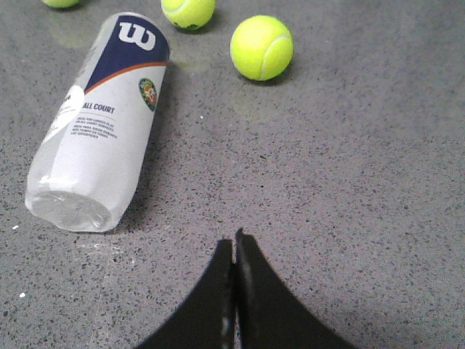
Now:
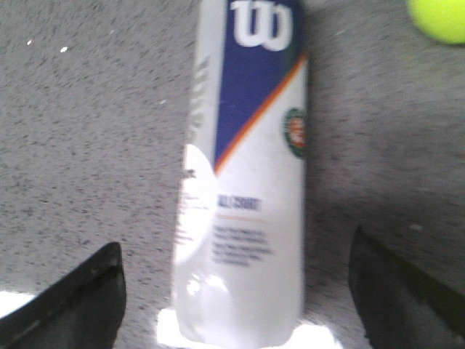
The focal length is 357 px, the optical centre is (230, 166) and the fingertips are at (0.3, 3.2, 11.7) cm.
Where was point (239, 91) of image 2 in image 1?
[114, 58]
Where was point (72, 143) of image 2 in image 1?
out of view
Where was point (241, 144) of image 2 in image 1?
[108, 80]
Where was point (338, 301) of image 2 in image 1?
[165, 215]
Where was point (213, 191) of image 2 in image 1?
[81, 101]
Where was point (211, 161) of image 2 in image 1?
[83, 88]
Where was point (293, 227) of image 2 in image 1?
[135, 133]
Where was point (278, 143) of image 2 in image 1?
[134, 89]
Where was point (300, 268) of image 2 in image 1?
[137, 162]
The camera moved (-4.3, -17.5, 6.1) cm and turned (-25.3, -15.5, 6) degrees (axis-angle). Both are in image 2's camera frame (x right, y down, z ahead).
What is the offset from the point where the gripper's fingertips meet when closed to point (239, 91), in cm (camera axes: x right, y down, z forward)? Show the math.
Same point in image 1: (114, 58)
Lens distortion: small
Without the rotation = (114, 58) rotated by (25.3, 15.5, -6) degrees = (177, -130)
Disparity in y = -130 - 91 = -221 px
Pixels from centre = -130 - 166 = -296 px
Depth = (focal length * move down - pixels from centre * move ahead) / disparity = (357 * (-17.5) - (-296) * 6.1) / (-221) = (-6247.5 - (-1805.6)) / (-221) = -4441.9 / (-221) = 20.1 cm
Right of the camera = (x - centre x) * depth / focal length = (239 - 230) * 20.1 / 357 = 0.5 cm
Down from the camera = (y - centre y) * depth / focal length = (91 - 166) * 20.1 / 357 = -4.2 cm
From the fingertips = (right, down, depth) - fingertips = (0.5, -4.2, 20.1) - (0.3, 3.2, 11.7) = (0.2, -7.4, 8.4) cm
Would closing now pinch that exact spot? no
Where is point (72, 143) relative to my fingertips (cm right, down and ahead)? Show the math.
Same point in image 1: out of view, so can't triangulate
Depth: about 31.6 cm
Right of the camera = (x - centre x) * depth / focal length = (72 - 230) * 31.6 / 357 = -14.0 cm
Down from the camera = (y - centre y) * depth / focal length = (143 - 166) * 31.6 / 357 = -2.0 cm
From the fingertips = (right, down, depth) - fingertips = (-14.0, -2.0, 31.6) - (0.3, 3.2, 11.7) = (-14.3, -5.2, 19.9) cm
Would closing now pinch that exact spot? no
